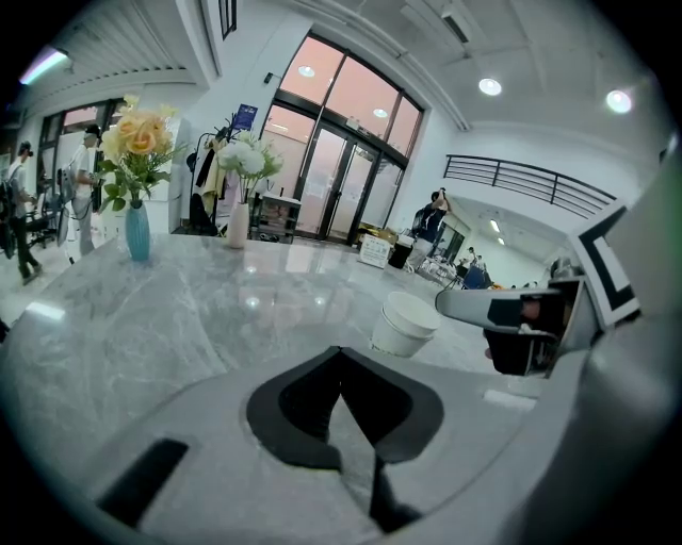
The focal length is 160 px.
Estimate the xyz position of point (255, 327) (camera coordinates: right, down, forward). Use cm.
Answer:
(-12.4, 8.7, 21.0)

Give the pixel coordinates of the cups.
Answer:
(405,325)

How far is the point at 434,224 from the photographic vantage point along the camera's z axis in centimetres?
218.5

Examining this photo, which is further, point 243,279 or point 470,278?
point 470,278

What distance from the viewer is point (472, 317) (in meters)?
0.107

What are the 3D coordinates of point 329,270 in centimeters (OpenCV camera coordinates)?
(-3.3, 1.0, 47.7)

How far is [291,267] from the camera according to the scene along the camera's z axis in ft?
1.371

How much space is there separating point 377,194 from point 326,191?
144.9 cm

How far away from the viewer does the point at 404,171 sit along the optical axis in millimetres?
3924

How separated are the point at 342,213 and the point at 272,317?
3.736m

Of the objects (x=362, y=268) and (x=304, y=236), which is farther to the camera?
(x=304, y=236)

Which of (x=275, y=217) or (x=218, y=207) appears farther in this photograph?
(x=275, y=217)

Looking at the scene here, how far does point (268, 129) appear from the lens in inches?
88.01

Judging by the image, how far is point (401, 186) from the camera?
4.011 m

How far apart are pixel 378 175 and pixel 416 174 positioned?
42.67 inches

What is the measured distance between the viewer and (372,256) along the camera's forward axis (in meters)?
0.655

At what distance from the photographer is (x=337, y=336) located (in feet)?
0.811

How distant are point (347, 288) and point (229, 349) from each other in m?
0.297
